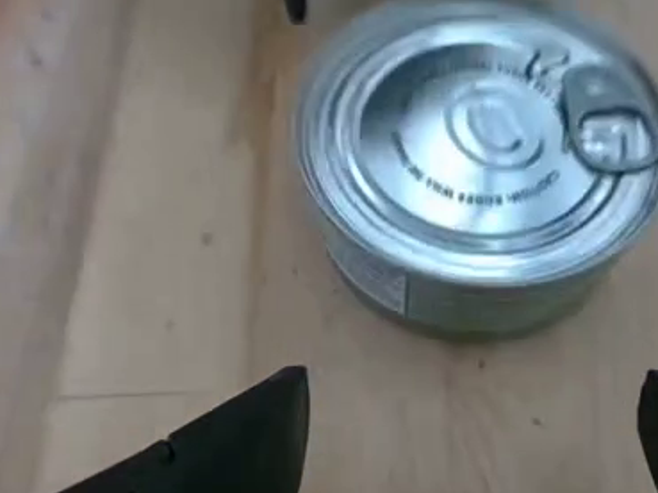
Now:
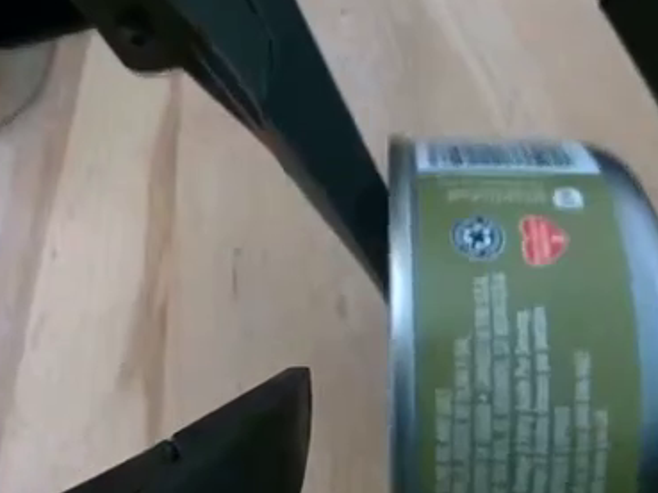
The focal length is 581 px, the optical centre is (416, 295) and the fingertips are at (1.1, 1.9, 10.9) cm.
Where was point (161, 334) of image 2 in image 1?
[268, 103]
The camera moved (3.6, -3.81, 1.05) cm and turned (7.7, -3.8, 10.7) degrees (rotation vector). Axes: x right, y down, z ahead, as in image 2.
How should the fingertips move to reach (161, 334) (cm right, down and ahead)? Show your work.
Same point in image 1: (268, 103)
Lens distortion: small
With the camera's turn undone = (268, 103) rotated by (-7.7, 3.8, -10.7) degrees = (288, 214)
Shift in x = 288 - 161 = 127 px
Pixels from centre = 288 - 416 = -128 px
Depth = (focal length * move right - pixels from centre * move ahead) / shift = (581 * 3.6 - (-128) * 1.05) / 127 = (2091.6 - (-134.4)) / 127 = 2226 / 127 = 17.5 cm
Right of the camera = (x - centre x) * depth / focal length = (161 - 416) * 17.5 / 581 = -7.7 cm
Down from the camera = (y - centre y) * depth / focal length = (334 - 295) * 17.5 / 581 = 1.2 cm
Offset = (right, down, depth) - fingertips = (-7.7, 1.2, 17.5) - (1.1, 1.9, 10.9) = (-8.8, -0.7, 6.6) cm
Between the fingers? no
